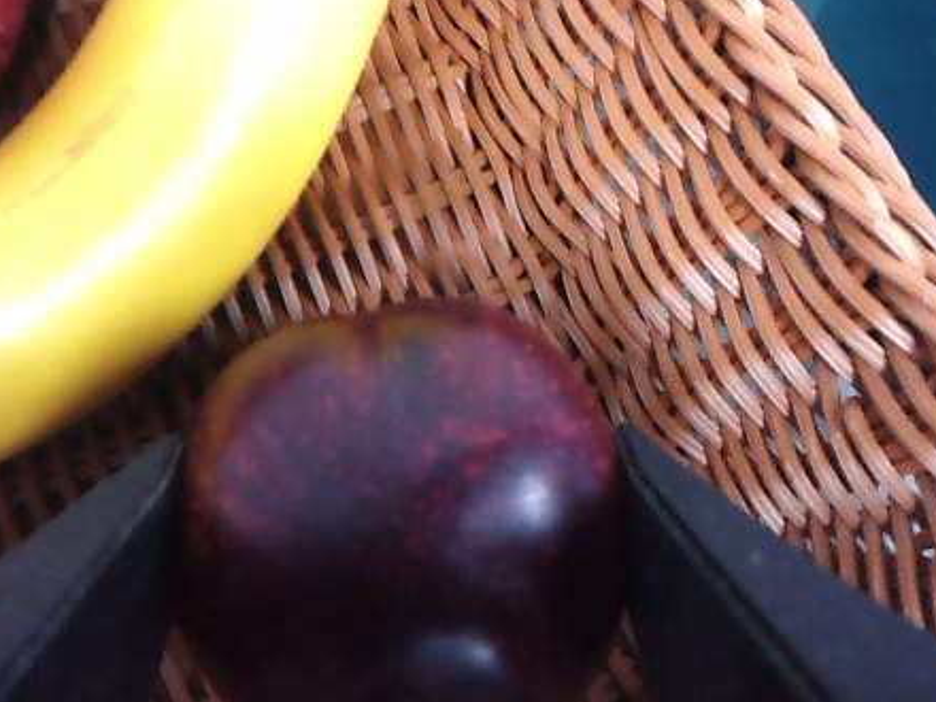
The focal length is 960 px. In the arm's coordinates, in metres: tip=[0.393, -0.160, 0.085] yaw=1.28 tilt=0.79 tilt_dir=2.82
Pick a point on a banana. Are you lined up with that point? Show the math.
Banana: pixel (92, 162)
Going straight down, the gripper lands at: (410, 458)
Error right in the picture ~ -0.044 m
Error up in the picture ~ 0.040 m
Picture right, in the arm's axes = (cos(yaw), sin(yaw)) = (cos(1.28), sin(1.28)) = (0.287, 0.958)
Picture up, in the arm's axes = (-sin(yaw), cos(yaw)) = (-0.958, 0.287)
Move = error right * picture right + error up * picture up = -0.044 * (0.287, 0.958) + 0.040 * (-0.958, 0.287) = (-0.051, -0.031) m
Goal = tip + move = (0.393, -0.160) + (-0.051, -0.031) = (0.342, -0.191) m
Distance to move = sqrt((-0.051)**2 + (-0.031)**2) = 0.060 m
Lined up (within 0.02 m)? 0.060 >= 0.02, so no
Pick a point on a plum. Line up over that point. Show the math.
Plum: pixel (403, 524)
Going straight down, the gripper lands at: (410, 458)
Error right in the picture ~ -0.003 m
Error up in the picture ~ -0.012 m
Picture right, in the arm's axes = (cos(yaw), sin(yaw)) = (cos(1.28), sin(1.28)) = (0.287, 0.958)
Picture up, in the arm's axes = (-sin(yaw), cos(yaw)) = (-0.958, 0.287)
Move = error right * picture right + error up * picture up = -0.003 * (0.287, 0.958) + (-0.012) * (-0.958, 0.287) = (0.011, -0.006) m
Goal = tip + move = (0.393, -0.160) + (0.011, -0.006) = (0.404, -0.166) m
Distance to move = sqrt(0.011**2 + (-0.006)**2) = 0.013 m
Lined up already (within 0.02 m)? 0.013 < 0.02, so yes
